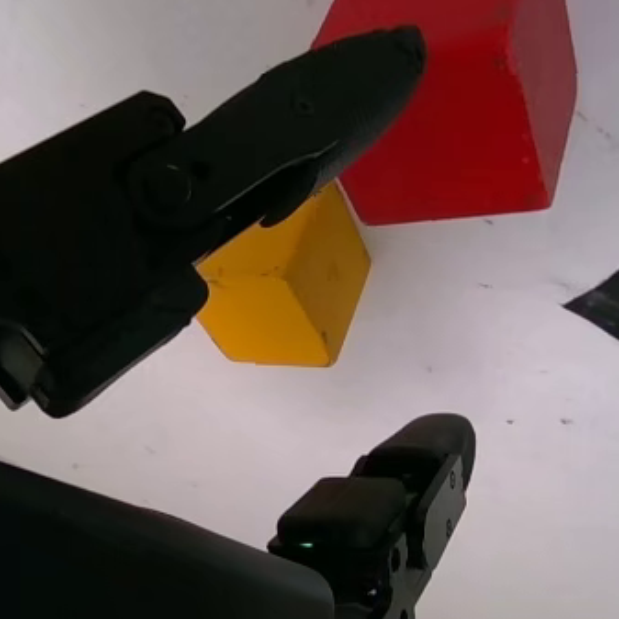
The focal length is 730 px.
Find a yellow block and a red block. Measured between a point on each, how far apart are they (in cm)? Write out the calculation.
Yellow block: at (281, 296), depth ≈ 22.8 cm
Red block: at (476, 105), depth ≈ 14.8 cm
Difference across the image ≈ 4.8 cm
Depth difference = 22.8 − 14.8 = 8.0 cm
Total distance = √(difference across the image² + depth difference²) = √(4.8² + 8.0²) = 9.3 cm
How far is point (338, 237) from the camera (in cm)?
24.8
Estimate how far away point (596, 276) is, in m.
0.240
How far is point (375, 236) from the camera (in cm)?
26.1
